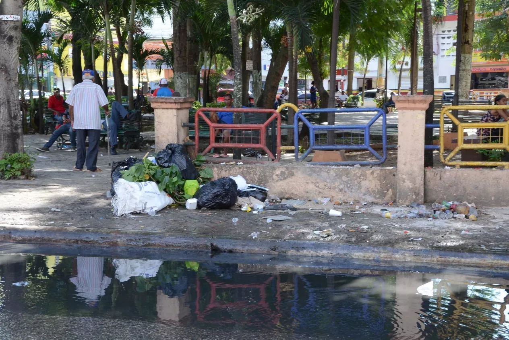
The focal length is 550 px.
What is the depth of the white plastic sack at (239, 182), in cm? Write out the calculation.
Endpoints: (229, 177), (247, 188)
Physical size ≈ 31.6 cm
Apparent size = √((247 − 229)² + (188 − 177)²) = 21 px
Distance from the camera = focal length × physical size ÷ apparent size = 550 × 31.6 ÷ 21 = 827.6 cm
